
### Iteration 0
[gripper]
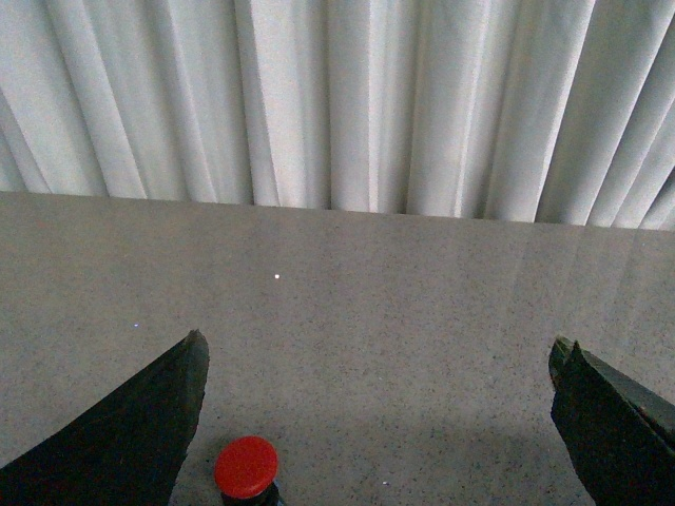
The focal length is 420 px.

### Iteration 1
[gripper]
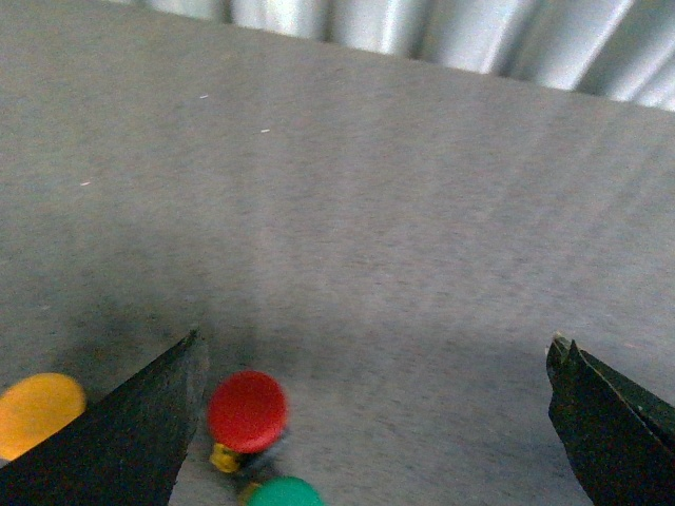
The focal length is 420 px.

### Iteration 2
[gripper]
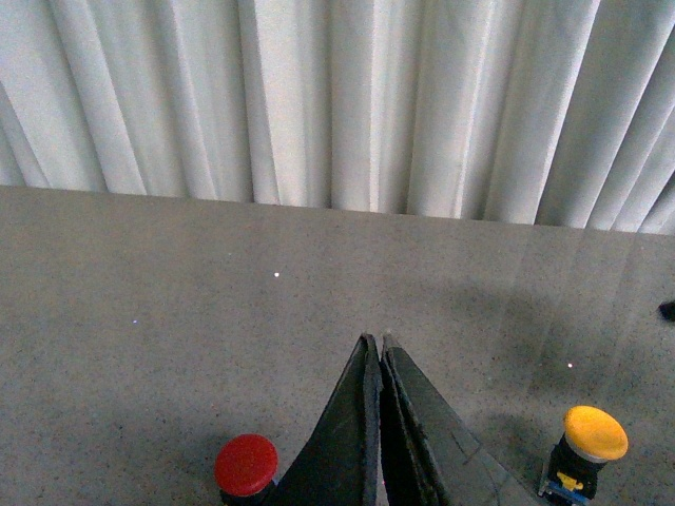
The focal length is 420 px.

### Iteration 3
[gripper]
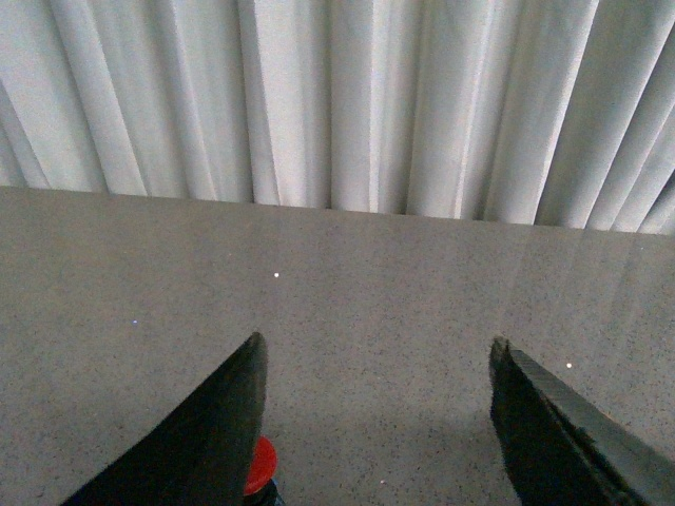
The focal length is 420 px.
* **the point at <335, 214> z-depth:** 734 millimeters
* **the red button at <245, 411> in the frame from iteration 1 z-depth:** 195 millimeters
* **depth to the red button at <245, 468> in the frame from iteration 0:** 251 millimeters
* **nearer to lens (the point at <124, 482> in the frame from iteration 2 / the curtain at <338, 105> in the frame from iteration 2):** the point at <124, 482> in the frame from iteration 2
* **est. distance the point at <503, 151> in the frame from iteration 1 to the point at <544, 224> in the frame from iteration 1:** 111 millimeters
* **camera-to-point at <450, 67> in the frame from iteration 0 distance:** 573 millimeters
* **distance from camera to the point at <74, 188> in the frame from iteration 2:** 781 millimeters
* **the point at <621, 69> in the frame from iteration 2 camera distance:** 546 millimeters
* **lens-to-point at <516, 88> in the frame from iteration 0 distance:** 592 millimeters
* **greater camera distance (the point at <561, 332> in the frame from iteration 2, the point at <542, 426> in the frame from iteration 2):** the point at <561, 332> in the frame from iteration 2
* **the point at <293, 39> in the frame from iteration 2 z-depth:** 584 millimeters
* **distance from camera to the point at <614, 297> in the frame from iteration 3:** 524 millimeters
